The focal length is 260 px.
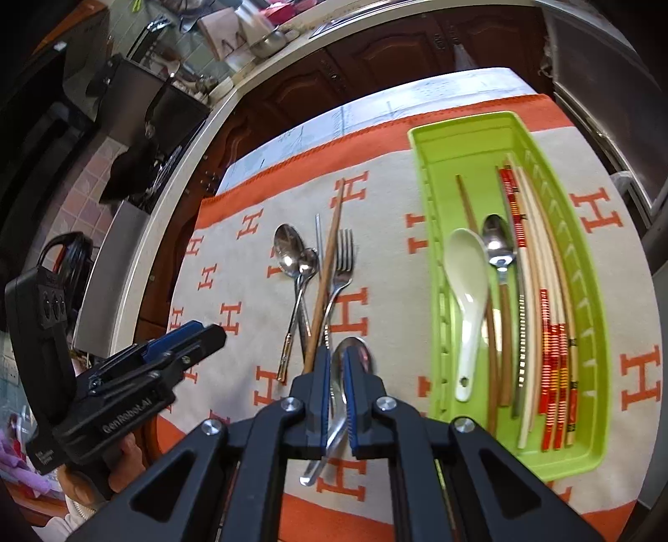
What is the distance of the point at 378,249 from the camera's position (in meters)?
0.228

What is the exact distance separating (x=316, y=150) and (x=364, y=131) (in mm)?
80

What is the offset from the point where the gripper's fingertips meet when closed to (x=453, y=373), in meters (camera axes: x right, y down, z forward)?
(0.080, 0.023, 0.026)

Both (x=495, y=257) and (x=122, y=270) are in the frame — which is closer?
(x=495, y=257)

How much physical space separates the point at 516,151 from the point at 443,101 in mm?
158

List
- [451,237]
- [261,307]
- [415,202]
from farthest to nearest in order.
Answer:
1. [261,307]
2. [415,202]
3. [451,237]

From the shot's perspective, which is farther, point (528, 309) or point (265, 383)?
point (265, 383)

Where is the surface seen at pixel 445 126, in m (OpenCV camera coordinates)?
(0.105, -0.153, 0.191)

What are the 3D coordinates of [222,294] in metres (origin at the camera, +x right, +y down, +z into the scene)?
(-0.156, 0.009, 0.331)

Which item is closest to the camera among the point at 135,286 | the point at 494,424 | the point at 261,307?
the point at 494,424

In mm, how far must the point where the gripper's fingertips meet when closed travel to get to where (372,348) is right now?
75

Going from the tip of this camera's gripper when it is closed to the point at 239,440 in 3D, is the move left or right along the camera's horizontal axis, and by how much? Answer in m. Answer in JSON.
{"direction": "left", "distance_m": 0.030}

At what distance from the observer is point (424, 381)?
0.167 m

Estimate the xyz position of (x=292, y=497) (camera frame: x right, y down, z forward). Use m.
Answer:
(-0.040, 0.195, 0.175)

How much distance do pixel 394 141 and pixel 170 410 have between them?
20.24 inches

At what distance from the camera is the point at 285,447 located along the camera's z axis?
0.208 feet

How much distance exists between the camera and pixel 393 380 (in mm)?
180

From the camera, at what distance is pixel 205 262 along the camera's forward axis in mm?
392

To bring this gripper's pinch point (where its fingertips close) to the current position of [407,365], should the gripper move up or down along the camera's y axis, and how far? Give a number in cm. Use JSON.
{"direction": "down", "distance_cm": 2.1}

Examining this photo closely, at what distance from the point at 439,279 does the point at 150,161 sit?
848 mm

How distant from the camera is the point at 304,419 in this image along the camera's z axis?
7.4 centimetres

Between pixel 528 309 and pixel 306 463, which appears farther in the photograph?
pixel 306 463

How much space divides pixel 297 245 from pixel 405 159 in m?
0.153

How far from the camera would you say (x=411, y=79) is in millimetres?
577

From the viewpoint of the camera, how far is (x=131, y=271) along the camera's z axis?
40.4 centimetres

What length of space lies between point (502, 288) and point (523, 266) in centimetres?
2.8

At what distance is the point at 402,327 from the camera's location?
0.191 m
